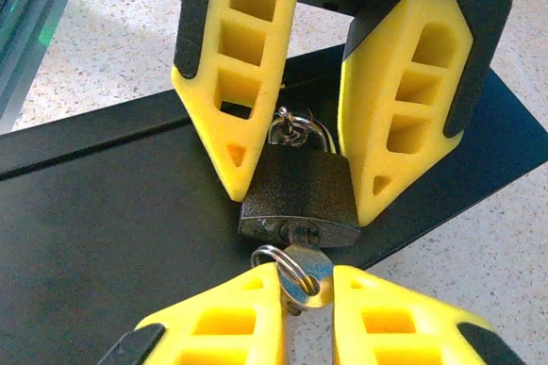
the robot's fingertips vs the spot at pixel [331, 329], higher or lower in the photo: higher
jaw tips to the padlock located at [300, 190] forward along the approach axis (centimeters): 1.5
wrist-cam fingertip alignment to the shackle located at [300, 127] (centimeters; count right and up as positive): -0.3, +1.9
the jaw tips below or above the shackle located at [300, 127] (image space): below
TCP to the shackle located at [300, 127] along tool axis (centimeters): 5.6
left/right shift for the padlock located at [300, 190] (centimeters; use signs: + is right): -0.2
